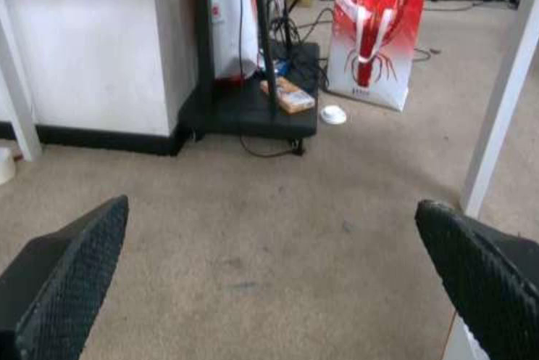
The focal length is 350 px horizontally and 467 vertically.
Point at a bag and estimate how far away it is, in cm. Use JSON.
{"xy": [376, 10], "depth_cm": 116.7}
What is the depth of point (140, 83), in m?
0.976
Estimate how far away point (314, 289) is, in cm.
68.9
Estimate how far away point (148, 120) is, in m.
1.018
